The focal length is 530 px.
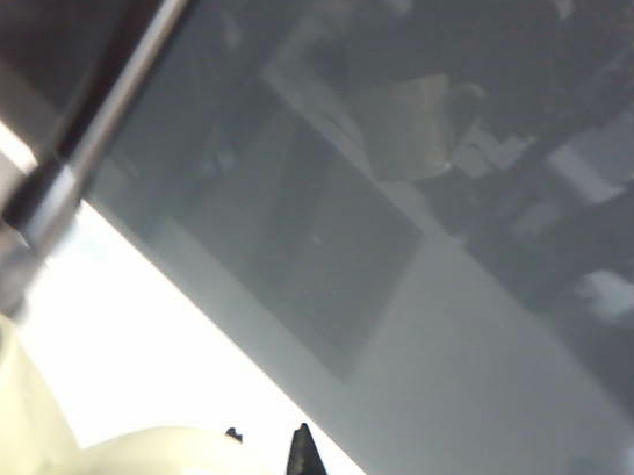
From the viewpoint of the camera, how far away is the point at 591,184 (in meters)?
0.275

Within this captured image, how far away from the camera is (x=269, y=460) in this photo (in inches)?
14.79

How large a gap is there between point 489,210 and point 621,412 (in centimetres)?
14.9

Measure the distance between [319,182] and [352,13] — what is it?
9.6 centimetres

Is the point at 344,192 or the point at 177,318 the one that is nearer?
the point at 344,192

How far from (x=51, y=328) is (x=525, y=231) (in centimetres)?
31.5

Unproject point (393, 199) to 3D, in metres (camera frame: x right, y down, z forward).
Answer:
(0.045, -0.023, 0.311)

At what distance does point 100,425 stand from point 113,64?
23.1 cm

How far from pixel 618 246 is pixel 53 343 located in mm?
355

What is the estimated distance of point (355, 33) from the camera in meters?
0.283

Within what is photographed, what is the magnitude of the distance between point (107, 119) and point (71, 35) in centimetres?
12.0

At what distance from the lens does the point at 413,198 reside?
307 mm

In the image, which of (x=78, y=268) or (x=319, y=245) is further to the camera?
(x=78, y=268)

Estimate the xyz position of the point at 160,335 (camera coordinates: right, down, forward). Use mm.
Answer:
(-113, 70, 381)

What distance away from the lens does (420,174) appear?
0.301m

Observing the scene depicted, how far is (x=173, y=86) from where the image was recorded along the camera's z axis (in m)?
0.331

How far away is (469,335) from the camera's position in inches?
12.94

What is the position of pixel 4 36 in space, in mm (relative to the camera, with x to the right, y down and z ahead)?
(-210, -135, 358)

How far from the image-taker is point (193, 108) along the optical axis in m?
0.332

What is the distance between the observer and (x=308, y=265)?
1.137 feet

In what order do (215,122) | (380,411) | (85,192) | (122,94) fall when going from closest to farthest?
(122,94) → (85,192) → (215,122) → (380,411)

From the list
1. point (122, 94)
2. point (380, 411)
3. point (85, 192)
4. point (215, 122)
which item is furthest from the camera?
point (380, 411)
